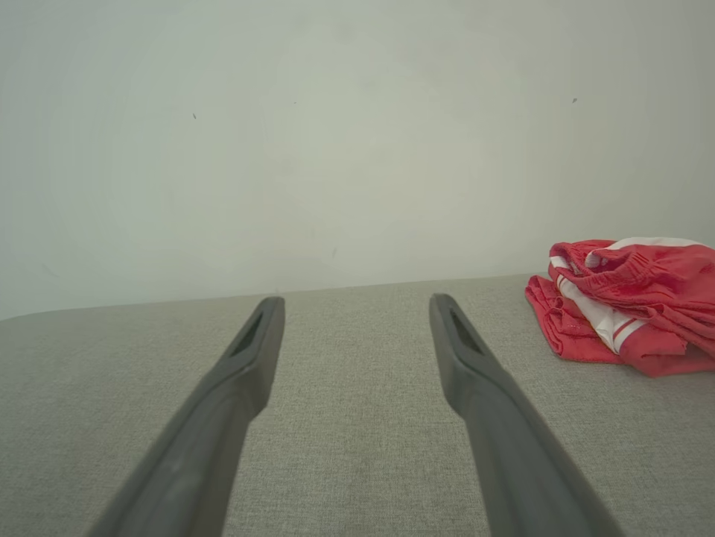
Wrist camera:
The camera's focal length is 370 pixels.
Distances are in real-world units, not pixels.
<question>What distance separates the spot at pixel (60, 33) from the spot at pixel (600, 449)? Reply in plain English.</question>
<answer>About 34.1 inches, straight-line.</answer>
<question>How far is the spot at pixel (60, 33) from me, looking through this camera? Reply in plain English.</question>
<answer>It's about 23.1 inches away.</answer>
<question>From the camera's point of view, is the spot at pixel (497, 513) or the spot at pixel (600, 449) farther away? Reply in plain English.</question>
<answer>The spot at pixel (600, 449) is deeper.</answer>
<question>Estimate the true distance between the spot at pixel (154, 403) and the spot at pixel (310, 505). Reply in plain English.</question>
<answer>About 6.9 inches apart.</answer>
